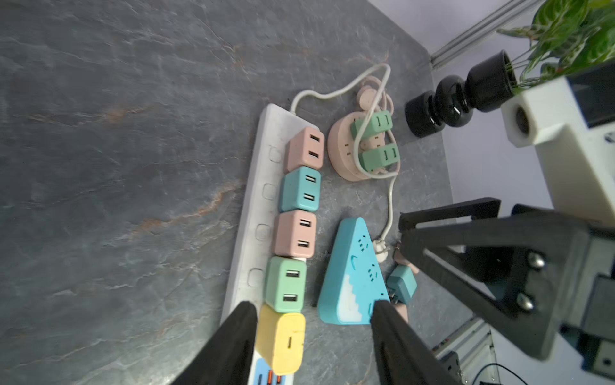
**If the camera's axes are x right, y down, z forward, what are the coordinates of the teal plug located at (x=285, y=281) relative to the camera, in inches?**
(-0.8, 2.9, 7.3)

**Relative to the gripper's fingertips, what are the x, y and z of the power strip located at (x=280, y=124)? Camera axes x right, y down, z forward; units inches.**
(-1.4, -4.8, 6.4)

